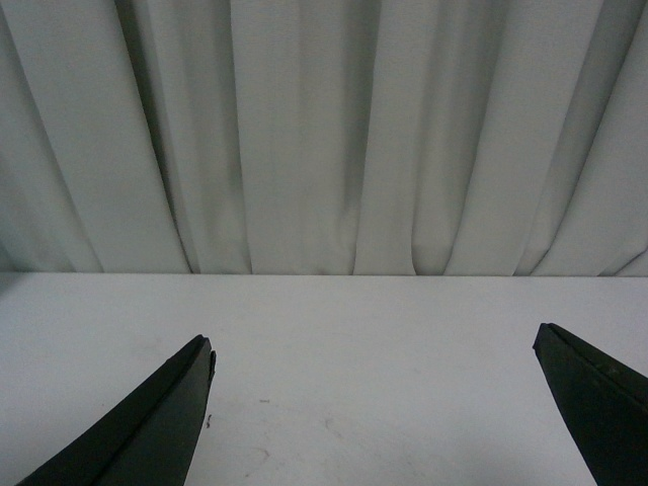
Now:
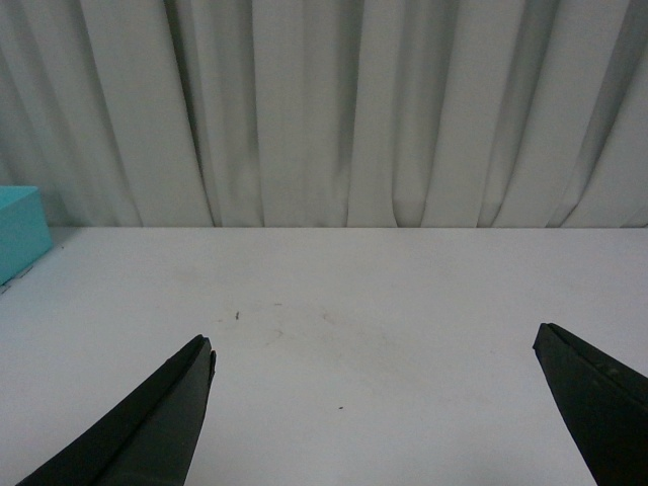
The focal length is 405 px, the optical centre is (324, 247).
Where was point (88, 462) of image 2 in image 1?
on the gripper
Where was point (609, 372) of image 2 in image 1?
on the gripper
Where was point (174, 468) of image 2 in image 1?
on the gripper
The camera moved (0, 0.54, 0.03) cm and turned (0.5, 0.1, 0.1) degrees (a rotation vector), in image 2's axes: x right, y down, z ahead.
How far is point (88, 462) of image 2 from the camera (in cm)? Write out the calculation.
In image 1: it moves with the camera, so can't triangulate
Depth ~ 6.2 cm
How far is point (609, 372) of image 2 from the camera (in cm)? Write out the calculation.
In image 1: it moves with the camera, so can't triangulate
Depth ~ 7.9 cm
